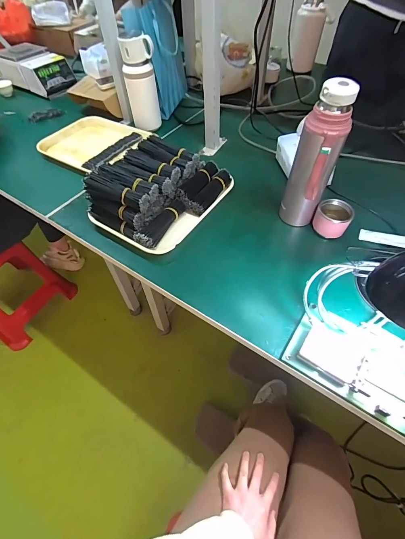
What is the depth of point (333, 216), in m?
0.543
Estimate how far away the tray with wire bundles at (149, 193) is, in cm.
59.7
